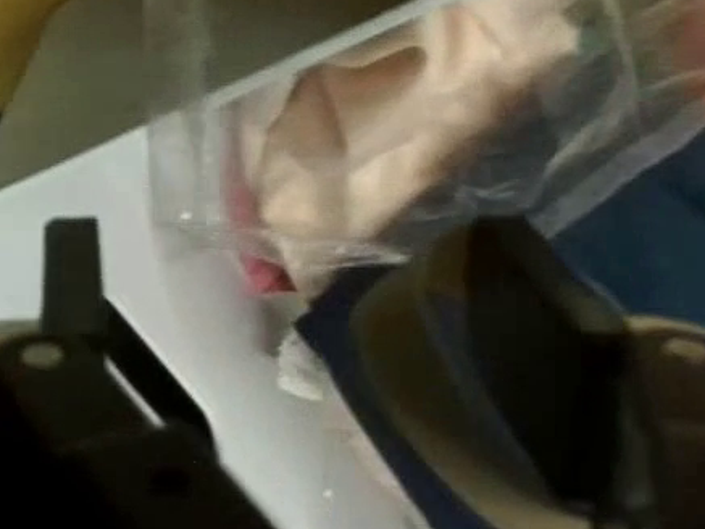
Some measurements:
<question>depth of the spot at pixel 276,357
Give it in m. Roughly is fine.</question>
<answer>The range from the camera to the spot at pixel 276,357 is 0.57 m.</answer>
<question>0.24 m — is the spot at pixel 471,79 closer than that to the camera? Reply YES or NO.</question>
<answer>NO</answer>
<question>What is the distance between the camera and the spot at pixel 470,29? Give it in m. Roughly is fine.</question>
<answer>Looking through the camera, the spot at pixel 470,29 is about 0.38 m away.</answer>
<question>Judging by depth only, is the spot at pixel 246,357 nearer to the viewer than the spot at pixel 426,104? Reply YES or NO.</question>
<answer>NO</answer>
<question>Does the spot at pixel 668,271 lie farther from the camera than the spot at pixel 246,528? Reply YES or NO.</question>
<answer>YES</answer>
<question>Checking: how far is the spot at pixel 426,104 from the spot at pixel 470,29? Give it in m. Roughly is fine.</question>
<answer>From the spot at pixel 426,104 to the spot at pixel 470,29 it is 0.03 m.</answer>
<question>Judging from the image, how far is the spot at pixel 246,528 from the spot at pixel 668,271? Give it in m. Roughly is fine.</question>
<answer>The spot at pixel 246,528 and the spot at pixel 668,271 sit about 0.37 m from each other.</answer>
